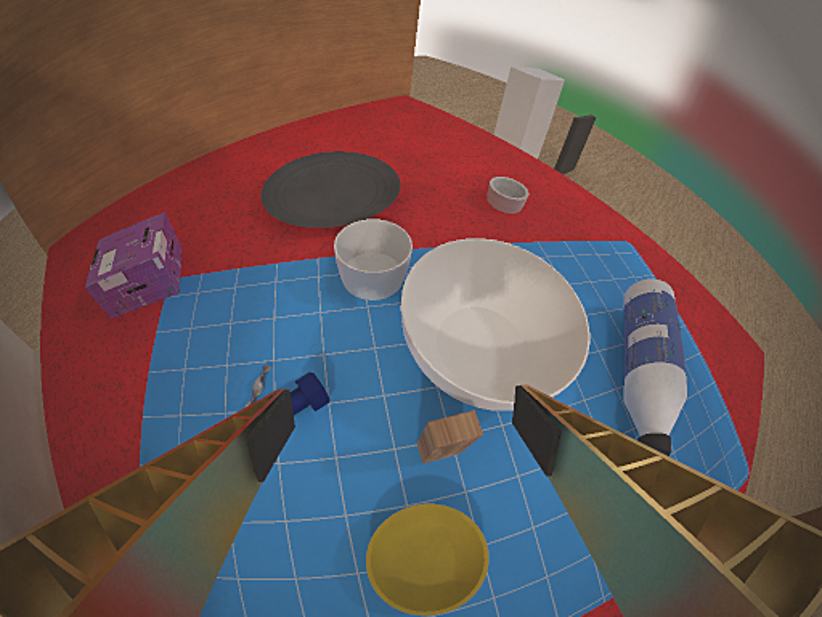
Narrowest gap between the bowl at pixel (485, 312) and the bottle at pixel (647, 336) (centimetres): 6.2
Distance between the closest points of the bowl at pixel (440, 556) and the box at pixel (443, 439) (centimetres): 2.9
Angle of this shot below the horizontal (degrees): 54
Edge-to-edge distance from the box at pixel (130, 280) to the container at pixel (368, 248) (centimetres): 16.4
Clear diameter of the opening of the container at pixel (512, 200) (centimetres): 4.5
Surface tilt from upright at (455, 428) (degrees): 90
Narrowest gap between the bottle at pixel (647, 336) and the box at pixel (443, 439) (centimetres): 14.0
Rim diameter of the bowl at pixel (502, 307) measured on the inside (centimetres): 14.1
